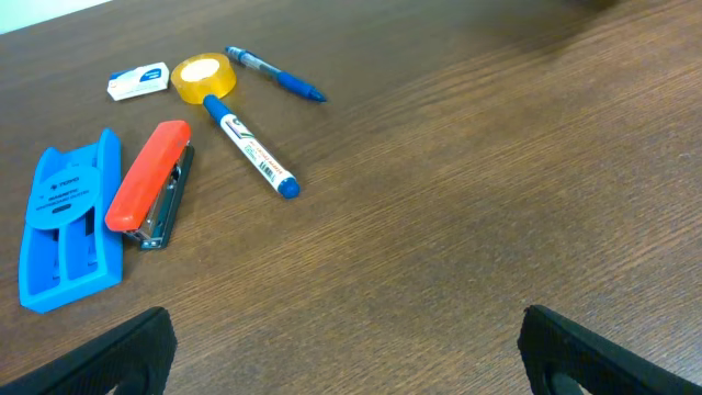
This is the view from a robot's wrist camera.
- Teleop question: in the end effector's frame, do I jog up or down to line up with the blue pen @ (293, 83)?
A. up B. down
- A
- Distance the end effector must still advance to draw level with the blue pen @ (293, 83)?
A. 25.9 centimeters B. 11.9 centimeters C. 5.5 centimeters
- A
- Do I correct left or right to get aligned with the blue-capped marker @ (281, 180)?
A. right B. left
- B
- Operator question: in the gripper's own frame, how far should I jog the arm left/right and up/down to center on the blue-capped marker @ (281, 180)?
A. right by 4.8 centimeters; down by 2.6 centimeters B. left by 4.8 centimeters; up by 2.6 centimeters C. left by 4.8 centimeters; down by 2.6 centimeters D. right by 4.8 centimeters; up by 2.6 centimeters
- C
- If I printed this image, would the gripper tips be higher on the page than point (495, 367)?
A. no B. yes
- B
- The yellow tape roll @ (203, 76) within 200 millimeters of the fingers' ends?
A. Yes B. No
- B
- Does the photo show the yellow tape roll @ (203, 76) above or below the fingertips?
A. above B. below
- A
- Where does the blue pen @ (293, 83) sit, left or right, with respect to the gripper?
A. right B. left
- B
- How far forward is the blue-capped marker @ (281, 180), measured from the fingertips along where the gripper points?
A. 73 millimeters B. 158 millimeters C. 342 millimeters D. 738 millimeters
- B
